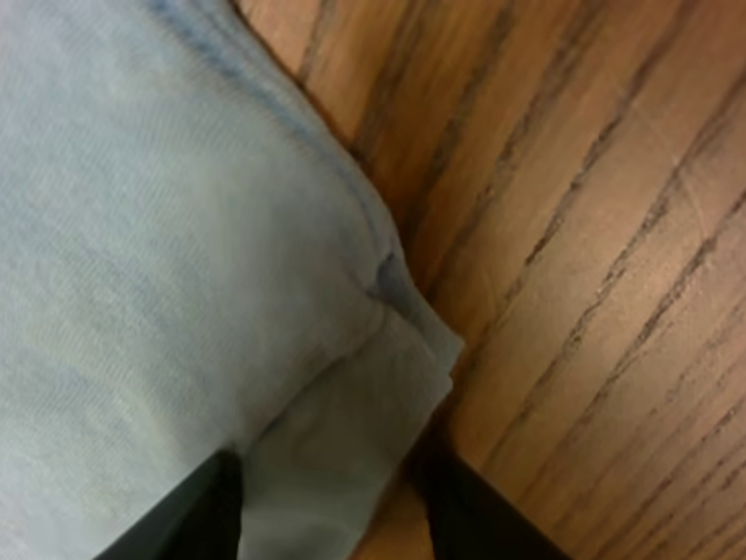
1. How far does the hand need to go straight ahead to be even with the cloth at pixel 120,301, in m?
0.008 m in the pointing direction.
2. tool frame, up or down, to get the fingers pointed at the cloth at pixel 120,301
It's up.
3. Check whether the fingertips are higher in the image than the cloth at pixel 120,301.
No.
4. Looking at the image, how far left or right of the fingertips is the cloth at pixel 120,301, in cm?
Around 3.6 cm to the left.
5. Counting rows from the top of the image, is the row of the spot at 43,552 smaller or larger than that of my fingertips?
The row number is larger for the spot at 43,552.
